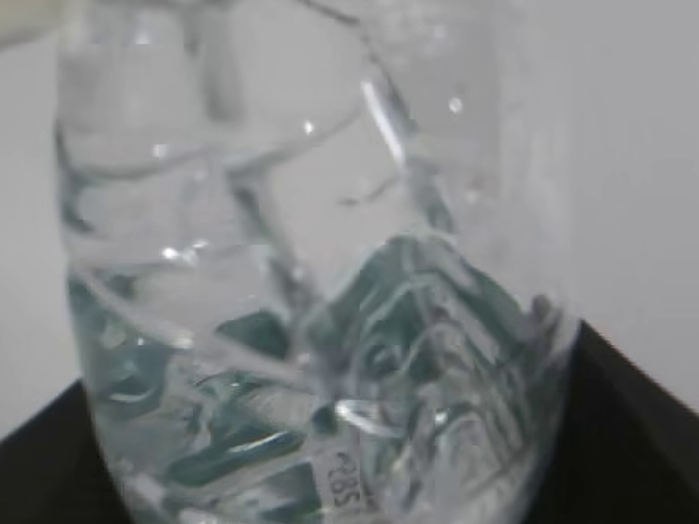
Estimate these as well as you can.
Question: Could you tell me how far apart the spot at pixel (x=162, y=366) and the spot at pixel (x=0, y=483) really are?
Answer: Approximately 28 millimeters.

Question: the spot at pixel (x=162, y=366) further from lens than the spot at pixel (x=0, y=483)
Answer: Yep.

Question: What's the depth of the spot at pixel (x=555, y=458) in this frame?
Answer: Approximately 105 millimeters.

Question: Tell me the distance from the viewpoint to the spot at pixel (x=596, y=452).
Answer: Approximately 89 millimeters.

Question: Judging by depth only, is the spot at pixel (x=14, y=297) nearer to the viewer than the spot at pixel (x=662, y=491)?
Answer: Nope.

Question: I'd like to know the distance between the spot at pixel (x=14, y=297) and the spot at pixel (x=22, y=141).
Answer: Approximately 60 millimeters.

